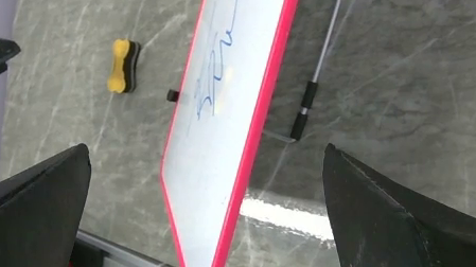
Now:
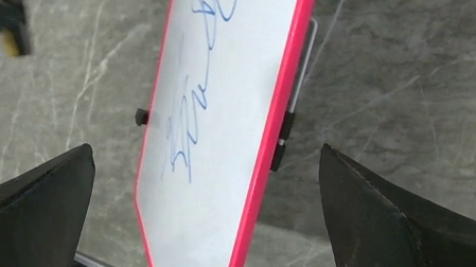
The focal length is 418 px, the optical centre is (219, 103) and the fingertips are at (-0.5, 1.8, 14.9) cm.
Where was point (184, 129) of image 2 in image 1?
[212, 74]
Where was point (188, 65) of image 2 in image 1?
[217, 22]
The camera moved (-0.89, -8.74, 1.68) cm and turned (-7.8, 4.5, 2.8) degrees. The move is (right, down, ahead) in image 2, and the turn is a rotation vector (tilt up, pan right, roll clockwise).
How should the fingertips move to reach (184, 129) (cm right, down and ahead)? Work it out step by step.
Same point in image 1: (212, 74)
Lens distortion: small
Without the rotation = (212, 74) rotated by (7.8, -4.5, -2.8) degrees = (176, 17)
Parallax in y = 17 - 129 = -112 px
Pixels from centre = 17 - 103 = -86 px
Depth = (focal length · move down - pixels from centre · move ahead) / parallax = (418 · (-8.74) - (-86) · 1.68) / (-112) = (-3653.32 - (-144.48)) / (-112) = -3508.84 / (-112) = 31.3 cm
Right of the camera = (x - centre x) · depth / focal length = (184 - 219) · 31.3 / 418 = -2.6 cm
Down from the camera = (y - centre y) · depth / focal length = (129 - 103) · 31.3 / 418 = 1.9 cm
From the fingertips = (right, down, depth) - fingertips = (-2.6, 1.9, 31.3) - (-0.5, 1.8, 14.9) = (-2.1, 0.1, 16.4) cm
If I closed now, would that point be between the fingertips? no
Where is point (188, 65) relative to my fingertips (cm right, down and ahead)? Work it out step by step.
Same point in image 1: (217, 22)
Lens distortion: small
Without the rotation = (217, 22) rotated by (7.8, -4.5, -2.8) degrees = (178, -38)
Parallax in y = -38 - 65 = -103 px
Pixels from centre = -38 - 103 = -141 px
Depth = (focal length · move down - pixels from centre · move ahead) / parallax = (418 · (-8.74) - (-141) · 1.68) / (-103) = (-3653.32 - (-236.88)) / (-103) = -3416.44 / (-103) = 33.2 cm
Right of the camera = (x - centre x) · depth / focal length = (188 - 219) · 33.2 / 418 = -2.5 cm
Down from the camera = (y - centre y) · depth / focal length = (65 - 103) · 33.2 / 418 = -3.0 cm
From the fingertips = (right, down, depth) - fingertips = (-2.5, -3.0, 33.2) - (-0.5, 1.8, 14.9) = (-2.0, -4.8, 18.3) cm
If I closed now, would that point be between the fingertips? no
